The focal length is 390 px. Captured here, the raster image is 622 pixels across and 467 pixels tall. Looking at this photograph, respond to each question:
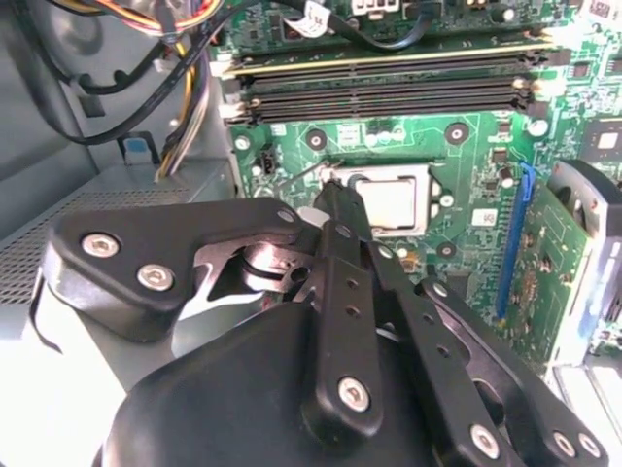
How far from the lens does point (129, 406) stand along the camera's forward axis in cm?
5.5

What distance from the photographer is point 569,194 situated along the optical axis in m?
0.168

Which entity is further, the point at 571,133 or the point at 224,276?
the point at 571,133

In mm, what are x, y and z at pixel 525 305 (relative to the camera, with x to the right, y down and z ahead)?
(119, 41, 210)

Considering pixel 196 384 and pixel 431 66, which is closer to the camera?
pixel 196 384

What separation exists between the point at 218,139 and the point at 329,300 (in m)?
0.183

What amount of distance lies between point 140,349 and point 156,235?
0.024m

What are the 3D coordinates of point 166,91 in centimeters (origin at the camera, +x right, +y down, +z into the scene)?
(-7.6, -7.4, 20.3)

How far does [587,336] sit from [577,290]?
0.029 meters

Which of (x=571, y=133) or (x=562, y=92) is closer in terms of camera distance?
(x=562, y=92)

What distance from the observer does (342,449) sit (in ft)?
0.201

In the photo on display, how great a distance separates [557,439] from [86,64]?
0.279 meters

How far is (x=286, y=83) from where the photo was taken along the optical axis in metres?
0.199

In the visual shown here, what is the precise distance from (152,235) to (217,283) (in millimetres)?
30

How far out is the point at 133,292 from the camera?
2.64 inches

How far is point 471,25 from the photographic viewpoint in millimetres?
175

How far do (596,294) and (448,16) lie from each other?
0.451 ft

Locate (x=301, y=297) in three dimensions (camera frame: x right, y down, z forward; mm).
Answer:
(-2, 17, 101)

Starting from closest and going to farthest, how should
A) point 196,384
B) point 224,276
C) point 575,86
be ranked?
point 196,384 < point 224,276 < point 575,86

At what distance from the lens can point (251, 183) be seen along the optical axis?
0.242 m

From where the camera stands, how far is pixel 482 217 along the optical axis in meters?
0.227

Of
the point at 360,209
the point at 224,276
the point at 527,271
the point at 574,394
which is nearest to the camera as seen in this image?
the point at 224,276

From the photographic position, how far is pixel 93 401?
0.068 metres
